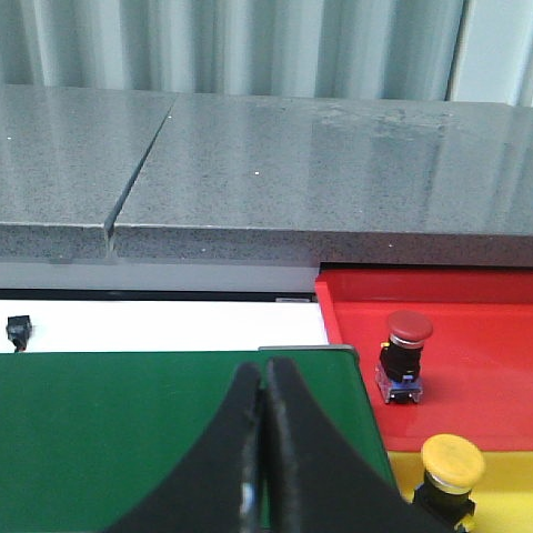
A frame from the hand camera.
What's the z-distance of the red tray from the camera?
Relative to the camera, the red tray sits at a depth of 517 millimeters.

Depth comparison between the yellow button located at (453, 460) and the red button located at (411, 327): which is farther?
When the yellow button located at (453, 460) and the red button located at (411, 327) are compared by camera distance, the farther is the red button.

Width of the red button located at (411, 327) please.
The real-world width of the red button located at (411, 327) is close to 35 millimeters.

